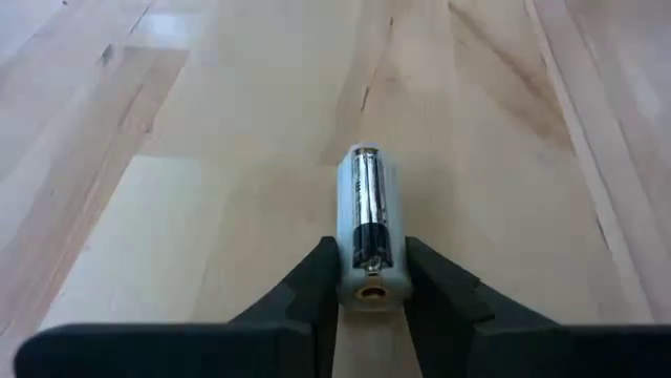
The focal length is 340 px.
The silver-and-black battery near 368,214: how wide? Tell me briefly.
0.019 m or so.

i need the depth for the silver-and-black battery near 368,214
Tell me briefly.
The depth is 0.099 m.

